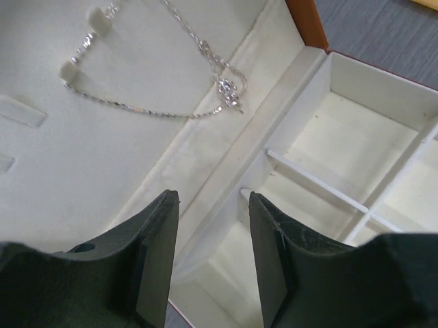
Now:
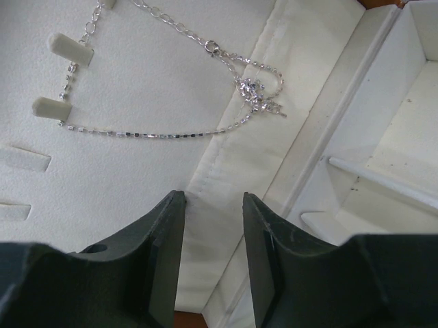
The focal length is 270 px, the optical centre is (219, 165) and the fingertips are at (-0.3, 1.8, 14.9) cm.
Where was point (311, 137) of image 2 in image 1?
[255, 132]
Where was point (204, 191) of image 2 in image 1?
[172, 164]
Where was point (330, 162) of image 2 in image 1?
[268, 153]
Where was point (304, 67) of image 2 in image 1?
[259, 77]
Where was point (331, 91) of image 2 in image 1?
[273, 99]
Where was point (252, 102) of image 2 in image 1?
[225, 98]
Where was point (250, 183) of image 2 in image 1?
[206, 161]
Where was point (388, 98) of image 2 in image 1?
[305, 112]
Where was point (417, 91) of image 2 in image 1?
[321, 111]
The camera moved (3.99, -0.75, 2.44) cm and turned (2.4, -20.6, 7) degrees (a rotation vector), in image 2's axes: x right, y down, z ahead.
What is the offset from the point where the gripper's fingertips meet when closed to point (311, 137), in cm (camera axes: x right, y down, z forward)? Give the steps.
In image 1: (255, 132)
Lens distortion: small
Corrected for the turn = (255, 132) rotated by (-2.4, 20.6, -7) degrees = (359, 129)
Parallax in x = 359 − 311 = 48 px
Pixels from centre = 359 − 219 = 140 px
Depth = (focal length × move right − pixels from centre × move ahead) ÷ parallax = (270 × 3.99 − 140 × 2.44) ÷ 48 = (1077.3 − 341.6) ÷ 48 = 735.7 ÷ 48 = 15.3 cm
Right of the camera = (x − centre x) × depth ÷ focal length = (311 − 219) × 15.3 ÷ 270 = 5.2 cm
Down from the camera = (y − centre y) × depth ÷ focal length = (137 − 165) × 15.3 ÷ 270 = -1.6 cm
Offset = (right, down, depth) − fingertips = (5.2, -1.6, 15.3) − (-0.3, 1.8, 14.9) = (5.5, -3.4, 0.4) cm
Between the fingers? no
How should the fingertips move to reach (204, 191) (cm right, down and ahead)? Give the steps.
In image 1: (172, 164)
Lens distortion: small
Corrected for the turn = (172, 164) rotated by (-2.4, 20.6, -7) degrees = (271, 175)
Parallax in x = 271 − 204 = 67 px
Pixels from centre = 271 − 219 = 52 px
Depth = (focal length × move right − pixels from centre × move ahead) ÷ parallax = (270 × 3.99 − 52 × 2.44) ÷ 67 = (1077.3 − 126.88) ÷ 67 = 950.42 ÷ 67 = 14.2 cm
Right of the camera = (x − centre x) × depth ÷ focal length = (204 − 219) × 14.2 ÷ 270 = -0.8 cm
Down from the camera = (y − centre y) × depth ÷ focal length = (191 − 165) × 14.2 ÷ 270 = 1.4 cm
Offset = (right, down, depth) − fingertips = (-0.8, 1.4, 14.2) − (-0.3, 1.8, 14.9) = (-0.5, -0.4, -0.7) cm
Between the fingers? yes
